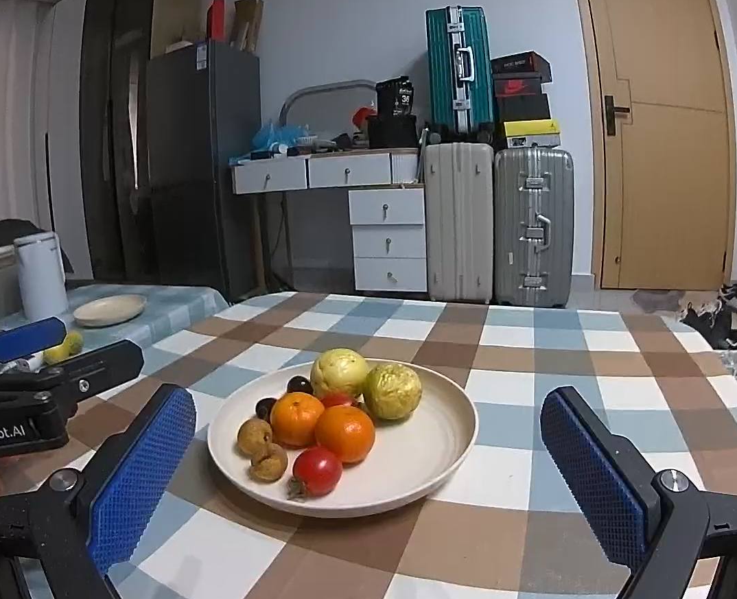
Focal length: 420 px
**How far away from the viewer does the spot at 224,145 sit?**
Approximately 2.09 m.

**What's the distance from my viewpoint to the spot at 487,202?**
Approximately 1.76 m.

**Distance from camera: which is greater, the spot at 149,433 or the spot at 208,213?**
The spot at 208,213.

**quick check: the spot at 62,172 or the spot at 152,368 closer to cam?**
The spot at 152,368.

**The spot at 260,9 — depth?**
Approximately 2.20 m.

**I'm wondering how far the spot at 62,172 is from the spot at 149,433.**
Approximately 3.53 m.

